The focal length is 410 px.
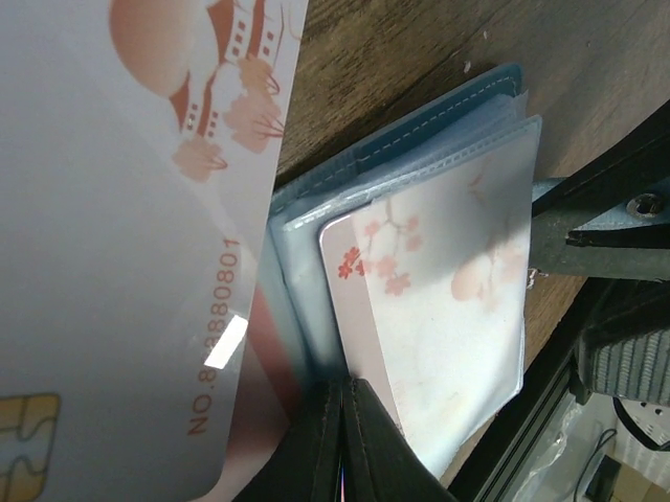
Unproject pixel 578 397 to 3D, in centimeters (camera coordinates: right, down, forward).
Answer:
(17.4, 10.4, 29.5)

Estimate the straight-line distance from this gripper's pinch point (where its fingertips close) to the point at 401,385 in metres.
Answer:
0.015

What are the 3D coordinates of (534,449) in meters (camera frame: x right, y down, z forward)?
(0.128, 0.128, 0.267)

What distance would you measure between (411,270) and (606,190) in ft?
0.185

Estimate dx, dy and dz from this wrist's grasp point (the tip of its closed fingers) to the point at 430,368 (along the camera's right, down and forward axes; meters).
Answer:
(0.022, -0.006, 0.007)

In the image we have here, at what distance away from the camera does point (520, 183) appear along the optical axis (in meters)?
0.095

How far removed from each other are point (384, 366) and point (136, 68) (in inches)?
2.91

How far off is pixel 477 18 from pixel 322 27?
0.046m

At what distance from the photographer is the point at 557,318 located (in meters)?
0.220

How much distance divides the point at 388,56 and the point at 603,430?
0.601 m

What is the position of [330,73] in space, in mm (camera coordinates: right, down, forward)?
(-2, -31, 71)

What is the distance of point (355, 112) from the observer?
0.078 meters

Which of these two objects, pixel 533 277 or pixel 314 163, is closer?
pixel 314 163

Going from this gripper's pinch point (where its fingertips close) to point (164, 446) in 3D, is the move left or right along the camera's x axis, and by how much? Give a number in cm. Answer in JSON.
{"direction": "left", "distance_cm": 2.5}

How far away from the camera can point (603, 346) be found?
7.1 centimetres

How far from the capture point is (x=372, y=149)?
0.264ft

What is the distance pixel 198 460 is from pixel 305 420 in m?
0.018

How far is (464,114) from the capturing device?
0.308 feet

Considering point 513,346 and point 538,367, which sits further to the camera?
point 538,367

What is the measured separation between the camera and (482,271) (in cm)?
9.9

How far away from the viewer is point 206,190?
2.16 inches

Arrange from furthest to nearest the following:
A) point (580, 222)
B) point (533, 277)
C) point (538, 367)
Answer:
point (538, 367), point (533, 277), point (580, 222)

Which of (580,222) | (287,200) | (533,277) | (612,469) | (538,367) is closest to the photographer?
(287,200)

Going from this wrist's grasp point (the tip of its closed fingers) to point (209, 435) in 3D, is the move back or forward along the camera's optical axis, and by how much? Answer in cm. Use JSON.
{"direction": "back", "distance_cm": 3.3}

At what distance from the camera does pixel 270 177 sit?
0.199 ft

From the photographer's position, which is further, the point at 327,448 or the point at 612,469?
the point at 612,469
